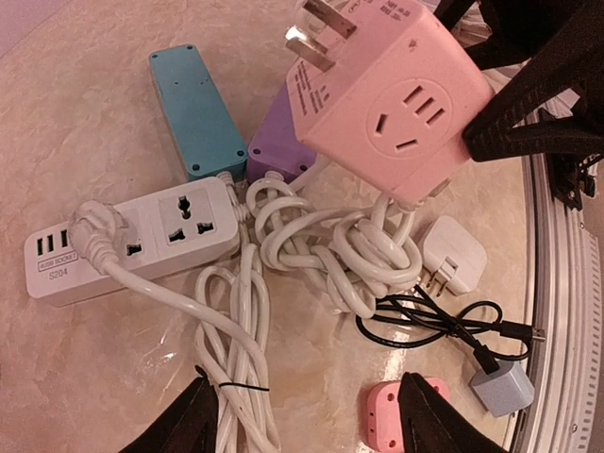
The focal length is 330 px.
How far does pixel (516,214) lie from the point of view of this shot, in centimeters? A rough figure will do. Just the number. 34
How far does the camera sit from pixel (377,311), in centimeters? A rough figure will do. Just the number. 25
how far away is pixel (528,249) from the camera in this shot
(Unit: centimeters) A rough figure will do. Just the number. 32
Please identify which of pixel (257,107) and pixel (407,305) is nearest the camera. pixel (407,305)
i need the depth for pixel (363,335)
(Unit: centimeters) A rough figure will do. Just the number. 24
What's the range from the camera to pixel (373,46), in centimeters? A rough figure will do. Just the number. 9
